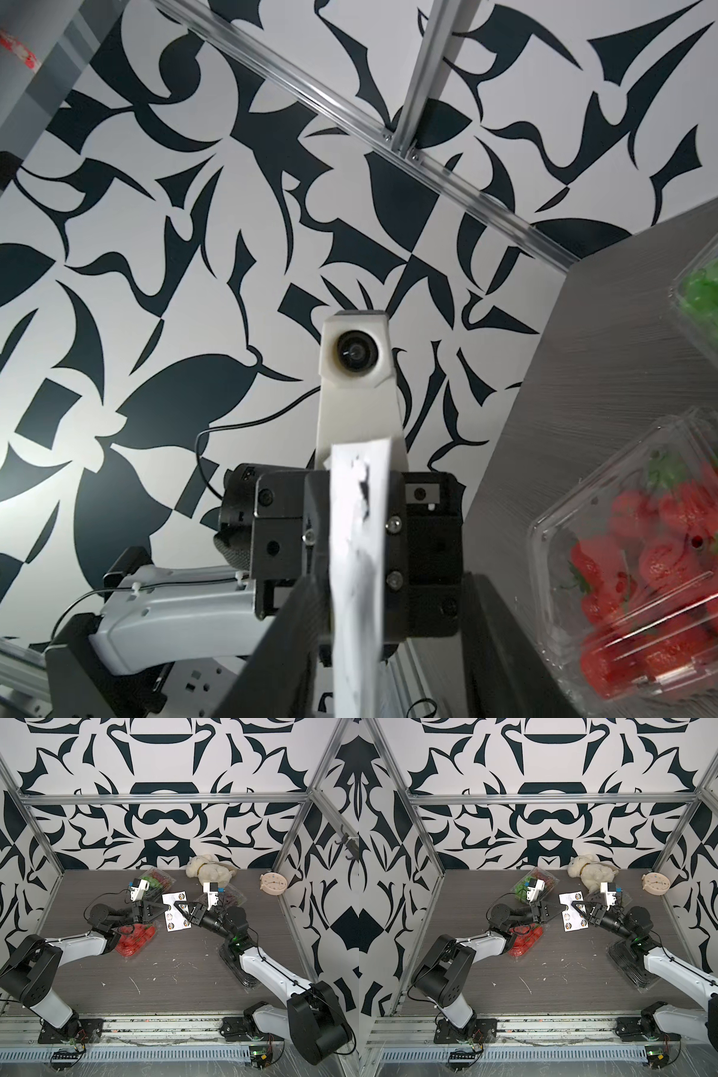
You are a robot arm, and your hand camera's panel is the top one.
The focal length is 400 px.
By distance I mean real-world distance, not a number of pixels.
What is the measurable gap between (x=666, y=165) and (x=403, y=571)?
61.0cm

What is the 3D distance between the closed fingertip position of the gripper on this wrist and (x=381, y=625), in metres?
0.01

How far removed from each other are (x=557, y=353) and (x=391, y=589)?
2.017 feet

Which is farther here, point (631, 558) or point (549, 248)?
point (549, 248)

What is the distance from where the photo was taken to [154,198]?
735mm

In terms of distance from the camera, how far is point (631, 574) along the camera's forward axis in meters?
0.28

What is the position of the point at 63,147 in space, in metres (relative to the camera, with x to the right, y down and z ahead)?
(-0.487, -0.330, 0.726)

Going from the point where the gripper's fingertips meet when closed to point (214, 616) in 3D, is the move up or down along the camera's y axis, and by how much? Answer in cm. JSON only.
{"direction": "down", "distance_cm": 12.3}

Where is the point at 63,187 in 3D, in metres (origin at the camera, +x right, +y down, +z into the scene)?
(-0.485, -0.266, 0.722)

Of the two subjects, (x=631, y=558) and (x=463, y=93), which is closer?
(x=631, y=558)

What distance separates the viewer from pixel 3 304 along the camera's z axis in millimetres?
704

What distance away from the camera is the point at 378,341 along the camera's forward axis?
186mm

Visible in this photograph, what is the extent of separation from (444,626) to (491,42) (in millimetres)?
597

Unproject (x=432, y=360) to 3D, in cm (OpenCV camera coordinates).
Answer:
(14.8, 0.2, 77.6)

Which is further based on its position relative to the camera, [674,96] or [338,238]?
[338,238]

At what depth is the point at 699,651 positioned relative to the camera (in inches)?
8.94

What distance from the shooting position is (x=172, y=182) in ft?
2.43

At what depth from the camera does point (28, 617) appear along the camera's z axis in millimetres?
685

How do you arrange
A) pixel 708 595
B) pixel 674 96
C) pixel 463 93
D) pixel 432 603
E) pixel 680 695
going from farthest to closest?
pixel 463 93, pixel 674 96, pixel 680 695, pixel 708 595, pixel 432 603

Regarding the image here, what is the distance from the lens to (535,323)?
799mm

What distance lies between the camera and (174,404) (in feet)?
2.37

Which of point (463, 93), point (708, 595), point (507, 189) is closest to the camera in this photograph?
point (708, 595)

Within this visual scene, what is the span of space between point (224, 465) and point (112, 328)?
0.928 feet

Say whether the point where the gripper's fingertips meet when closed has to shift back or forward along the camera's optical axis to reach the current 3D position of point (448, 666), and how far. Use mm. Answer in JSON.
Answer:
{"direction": "back", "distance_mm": 29}

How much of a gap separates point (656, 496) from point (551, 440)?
0.26m

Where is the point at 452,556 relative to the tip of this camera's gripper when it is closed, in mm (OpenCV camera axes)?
(34, 34, 89)

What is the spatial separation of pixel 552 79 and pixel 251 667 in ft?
2.06
